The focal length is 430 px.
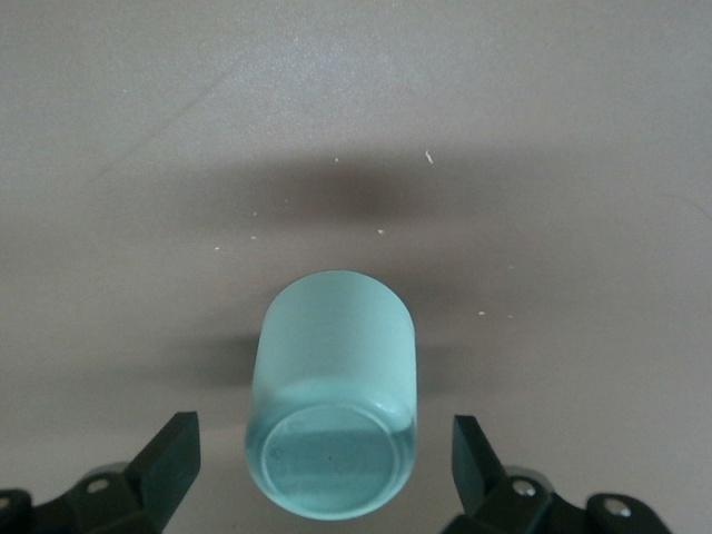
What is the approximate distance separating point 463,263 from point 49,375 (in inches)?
8.53

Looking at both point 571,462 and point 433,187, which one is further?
point 571,462

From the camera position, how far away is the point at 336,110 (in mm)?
183

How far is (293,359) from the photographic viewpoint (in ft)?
0.496

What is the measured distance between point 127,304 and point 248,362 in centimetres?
6.5

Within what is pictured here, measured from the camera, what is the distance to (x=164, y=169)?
18.8 centimetres

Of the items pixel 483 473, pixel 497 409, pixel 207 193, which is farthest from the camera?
pixel 497 409

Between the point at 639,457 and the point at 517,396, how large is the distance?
0.086 m

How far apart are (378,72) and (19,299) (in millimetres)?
199

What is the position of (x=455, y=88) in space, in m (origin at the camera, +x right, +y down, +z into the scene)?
(0.041, -0.076, 0.181)

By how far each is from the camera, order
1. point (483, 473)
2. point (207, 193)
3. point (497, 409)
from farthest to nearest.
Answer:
point (497, 409)
point (207, 193)
point (483, 473)

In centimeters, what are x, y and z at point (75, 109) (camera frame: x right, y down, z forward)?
(-12.0, -6.7, 18.0)

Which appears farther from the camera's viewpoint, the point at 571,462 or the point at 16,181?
the point at 571,462

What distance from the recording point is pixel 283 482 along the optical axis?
5.50 inches

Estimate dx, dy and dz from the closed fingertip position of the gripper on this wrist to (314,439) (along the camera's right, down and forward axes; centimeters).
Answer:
(-0.3, -0.6, -2.9)

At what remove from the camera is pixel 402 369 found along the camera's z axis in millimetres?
163

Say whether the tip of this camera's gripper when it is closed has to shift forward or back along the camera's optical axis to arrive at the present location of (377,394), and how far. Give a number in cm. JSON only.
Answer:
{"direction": "back", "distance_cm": 2.9}

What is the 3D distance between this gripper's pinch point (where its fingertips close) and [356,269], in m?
0.073

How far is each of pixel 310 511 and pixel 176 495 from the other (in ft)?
0.143

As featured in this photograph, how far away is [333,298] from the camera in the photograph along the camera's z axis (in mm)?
187

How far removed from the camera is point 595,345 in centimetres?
22.0

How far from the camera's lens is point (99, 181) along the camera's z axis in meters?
0.190

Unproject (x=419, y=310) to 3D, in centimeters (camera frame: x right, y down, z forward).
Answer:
(3.0, 2.1, 21.3)

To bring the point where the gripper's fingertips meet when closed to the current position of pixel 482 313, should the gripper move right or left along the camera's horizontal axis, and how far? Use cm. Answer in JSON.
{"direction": "right", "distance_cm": 7.2}

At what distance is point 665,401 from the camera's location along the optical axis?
0.759 ft

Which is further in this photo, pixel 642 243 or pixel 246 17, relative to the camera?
pixel 642 243

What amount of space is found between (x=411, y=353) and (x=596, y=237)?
10.4cm
